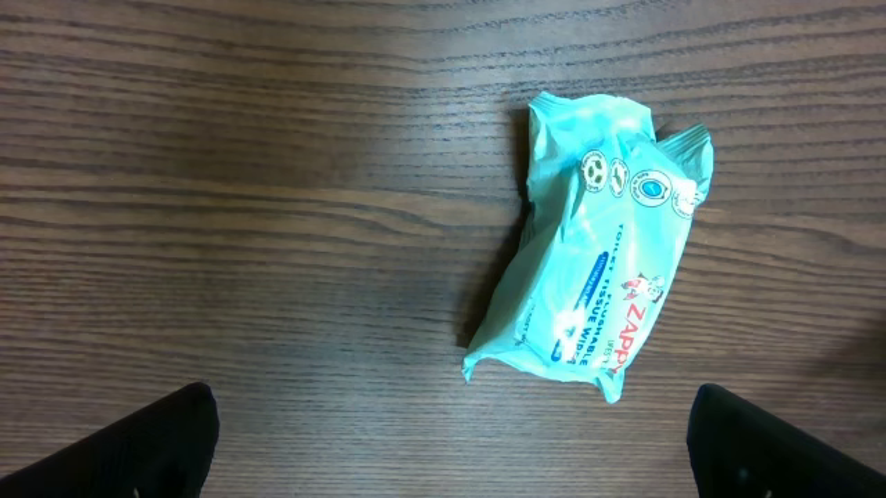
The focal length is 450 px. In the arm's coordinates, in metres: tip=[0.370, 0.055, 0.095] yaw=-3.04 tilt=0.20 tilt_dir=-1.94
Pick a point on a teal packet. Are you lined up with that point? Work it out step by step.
Teal packet: at (619, 186)
Spot straight below the gripper: (420, 262)
Gap right in the picture: about 0.069 m
Gap up in the picture: about 0.037 m
Picture right, in the arm's axes = (cos(yaw), sin(yaw)) = (cos(-3.04), sin(-3.04)) = (-0.995, -0.101)
Picture up, in the arm's axes = (-sin(yaw), cos(yaw)) = (0.101, -0.995)
Move = gap right * picture right + gap up * picture up = 0.069 * (-0.995, -0.101) + 0.037 * (0.101, -0.995) = (-0.065, -0.044) m
Target = tip + move = (0.370, 0.055) + (-0.065, -0.044) = (0.305, 0.011) m
Length of the move = sqrt((-0.065)^2 + (-0.044)^2) = 0.078 m
Lined up (within 0.02 m)? 0.078 >= 0.02, so no
